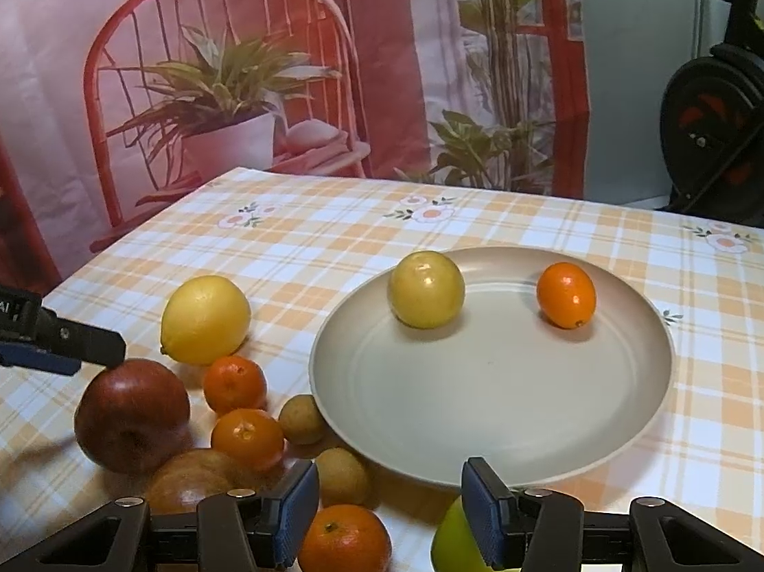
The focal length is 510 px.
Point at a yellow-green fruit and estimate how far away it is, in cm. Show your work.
Location: (426, 289)
Edges: (426, 251), (426, 330)
Span in pixels = 330 - 251 = 79 px
Physical span: about 4.8 cm
Distance = focal length * physical span / span in pixels = 510 * 4.8 / 79 = 31.0 cm
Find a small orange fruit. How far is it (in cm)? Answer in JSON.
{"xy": [565, 294], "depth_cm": 28.3}
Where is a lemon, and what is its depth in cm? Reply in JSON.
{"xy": [205, 318], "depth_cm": 30.1}
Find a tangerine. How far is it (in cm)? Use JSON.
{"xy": [344, 548], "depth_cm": 18.1}
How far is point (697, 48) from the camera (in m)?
1.166
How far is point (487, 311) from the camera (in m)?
0.321
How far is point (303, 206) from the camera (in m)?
0.517
